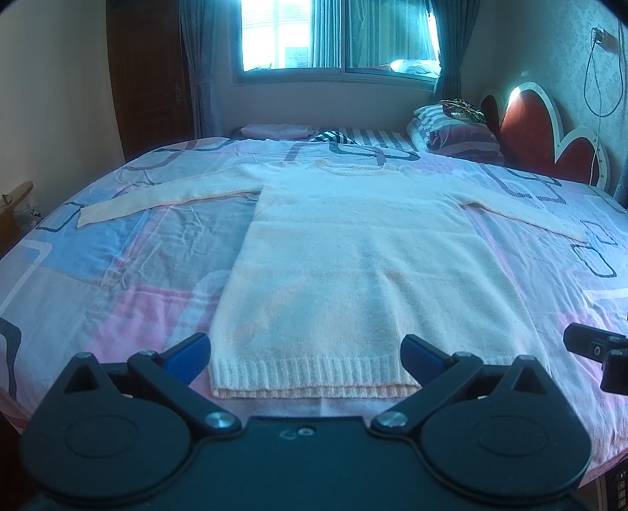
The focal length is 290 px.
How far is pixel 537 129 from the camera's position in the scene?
1165mm

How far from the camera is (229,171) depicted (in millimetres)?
620

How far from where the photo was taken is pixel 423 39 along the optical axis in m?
1.69

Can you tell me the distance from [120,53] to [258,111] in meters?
1.52

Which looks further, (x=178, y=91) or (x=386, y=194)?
(x=178, y=91)

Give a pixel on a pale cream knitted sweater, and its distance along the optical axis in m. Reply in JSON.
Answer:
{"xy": [353, 251], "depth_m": 0.384}

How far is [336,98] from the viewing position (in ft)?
6.57

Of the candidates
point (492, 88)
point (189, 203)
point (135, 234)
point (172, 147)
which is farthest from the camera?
point (492, 88)

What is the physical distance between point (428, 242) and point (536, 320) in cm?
19.6

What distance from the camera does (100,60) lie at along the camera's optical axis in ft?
5.36

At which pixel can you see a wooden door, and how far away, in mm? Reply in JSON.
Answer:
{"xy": [149, 79], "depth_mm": 1868}

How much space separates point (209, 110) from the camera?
1970mm

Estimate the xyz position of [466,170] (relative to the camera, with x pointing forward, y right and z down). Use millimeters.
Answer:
(693, 444, -271)

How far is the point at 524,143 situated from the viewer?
1320 mm

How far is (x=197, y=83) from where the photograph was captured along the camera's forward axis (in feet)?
6.05

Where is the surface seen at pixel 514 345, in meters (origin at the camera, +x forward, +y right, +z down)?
(0.250, 0.225, 0.084)

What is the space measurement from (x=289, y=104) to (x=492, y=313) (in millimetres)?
2242

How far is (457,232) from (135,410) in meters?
0.48

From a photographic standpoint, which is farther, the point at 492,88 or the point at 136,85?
the point at 136,85

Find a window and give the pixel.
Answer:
(334, 35)

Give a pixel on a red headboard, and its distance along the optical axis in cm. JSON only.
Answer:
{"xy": [541, 137], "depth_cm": 114.3}
